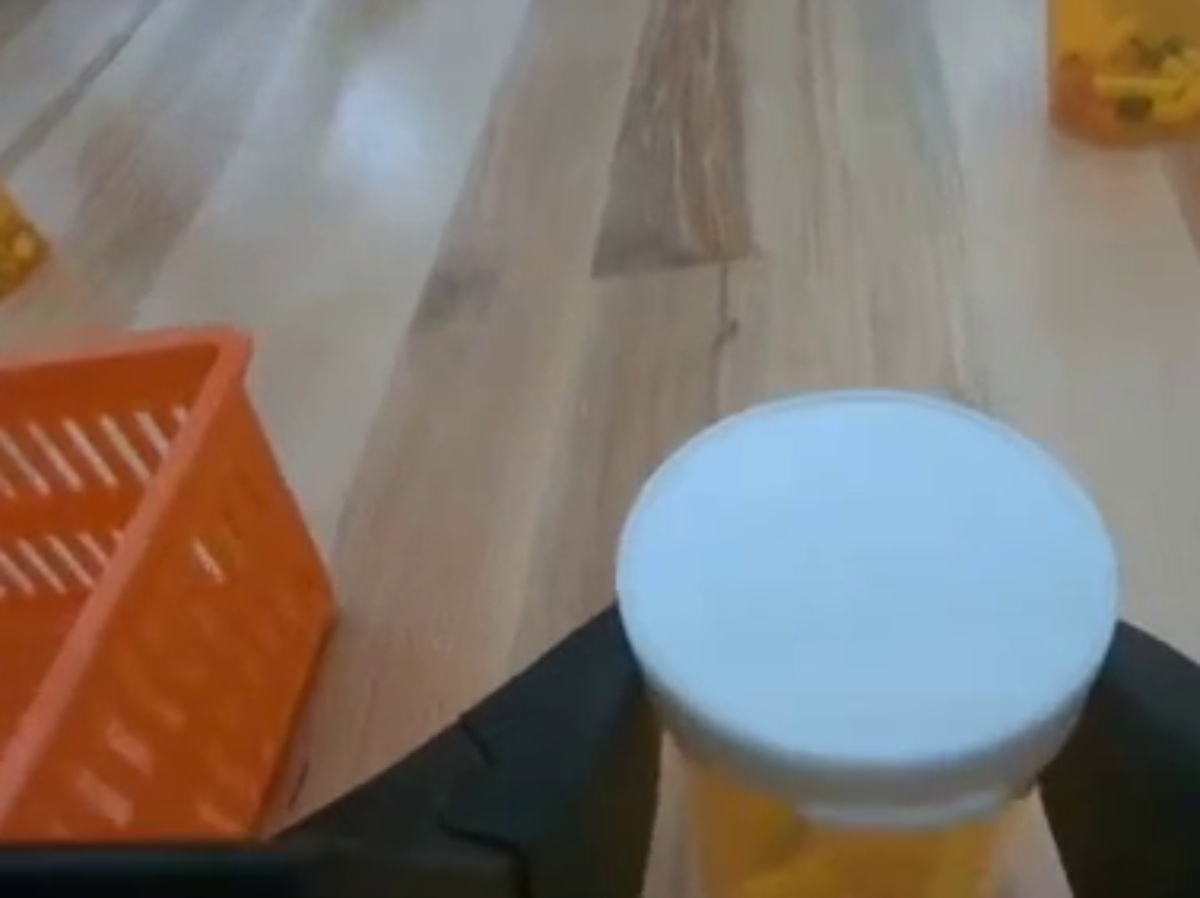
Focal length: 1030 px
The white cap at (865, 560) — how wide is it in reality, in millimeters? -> 46 millimeters
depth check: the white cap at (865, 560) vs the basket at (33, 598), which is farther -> The basket
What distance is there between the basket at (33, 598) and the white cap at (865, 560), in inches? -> 7.4 inches
